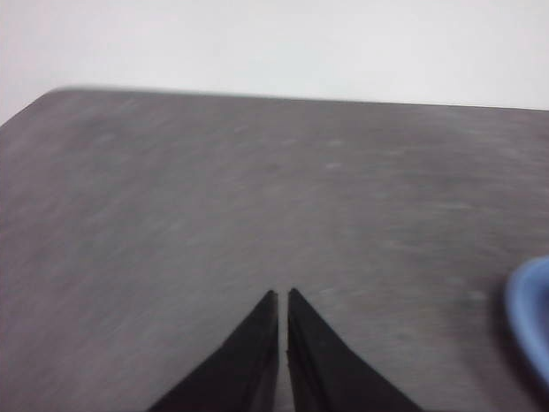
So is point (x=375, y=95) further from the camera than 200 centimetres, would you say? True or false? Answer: False.
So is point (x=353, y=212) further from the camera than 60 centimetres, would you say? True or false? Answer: False.
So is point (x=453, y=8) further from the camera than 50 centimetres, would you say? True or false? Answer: True.
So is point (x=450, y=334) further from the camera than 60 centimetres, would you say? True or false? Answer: False.
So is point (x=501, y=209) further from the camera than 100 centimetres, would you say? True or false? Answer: False.
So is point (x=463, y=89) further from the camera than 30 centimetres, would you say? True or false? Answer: True.
